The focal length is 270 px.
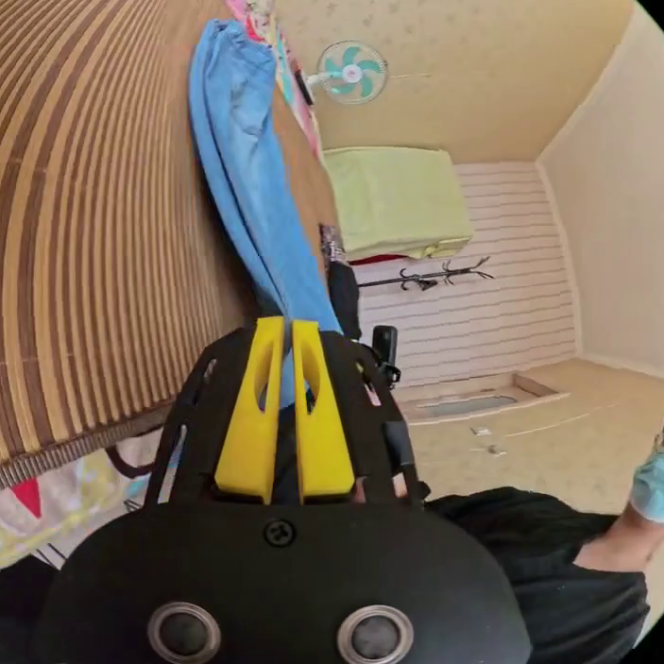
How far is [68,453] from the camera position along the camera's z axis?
91 millimetres

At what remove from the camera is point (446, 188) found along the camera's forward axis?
1876mm

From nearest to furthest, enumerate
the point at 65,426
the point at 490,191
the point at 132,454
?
the point at 65,426 < the point at 132,454 < the point at 490,191

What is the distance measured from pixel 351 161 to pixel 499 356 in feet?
6.922

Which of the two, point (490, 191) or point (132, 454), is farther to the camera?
point (490, 191)

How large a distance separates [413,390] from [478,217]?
5.477 feet

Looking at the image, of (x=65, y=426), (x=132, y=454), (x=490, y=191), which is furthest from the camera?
(x=490, y=191)

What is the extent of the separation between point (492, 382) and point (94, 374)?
274.7 cm

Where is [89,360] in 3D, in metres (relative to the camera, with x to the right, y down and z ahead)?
(-0.137, 0.018, 0.112)

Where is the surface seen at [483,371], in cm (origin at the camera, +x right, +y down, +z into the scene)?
(140.7, 36.5, 229.3)

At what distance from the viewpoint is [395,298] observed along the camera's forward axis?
7.568 ft

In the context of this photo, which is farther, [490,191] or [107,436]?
[490,191]

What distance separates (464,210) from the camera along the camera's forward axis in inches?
74.70

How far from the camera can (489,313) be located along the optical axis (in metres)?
2.245

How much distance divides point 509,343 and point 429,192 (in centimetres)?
152.2

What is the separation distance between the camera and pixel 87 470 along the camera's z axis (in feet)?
0.348

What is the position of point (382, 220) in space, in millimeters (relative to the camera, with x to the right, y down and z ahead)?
(391, -820, 1896)

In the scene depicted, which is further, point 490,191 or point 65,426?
point 490,191

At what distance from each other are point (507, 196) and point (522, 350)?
57.05 inches

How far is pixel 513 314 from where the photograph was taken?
222.6cm

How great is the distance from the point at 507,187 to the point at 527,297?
1.062 meters

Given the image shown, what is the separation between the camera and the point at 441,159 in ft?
6.061

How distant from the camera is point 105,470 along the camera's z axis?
0.394ft
